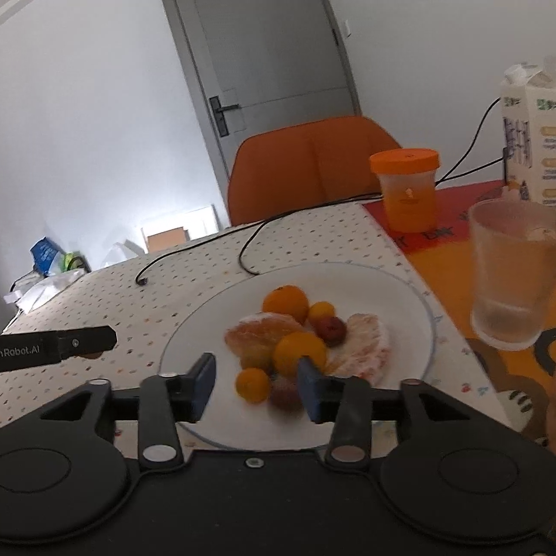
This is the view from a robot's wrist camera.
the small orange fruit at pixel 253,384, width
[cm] About 2.6 centimetres
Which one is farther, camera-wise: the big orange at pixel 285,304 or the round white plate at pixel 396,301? The big orange
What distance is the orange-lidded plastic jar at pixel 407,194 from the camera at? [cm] About 38.6 centimetres
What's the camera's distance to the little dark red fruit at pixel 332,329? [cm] About 24.7 centimetres
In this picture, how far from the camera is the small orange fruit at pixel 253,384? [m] About 0.221 metres
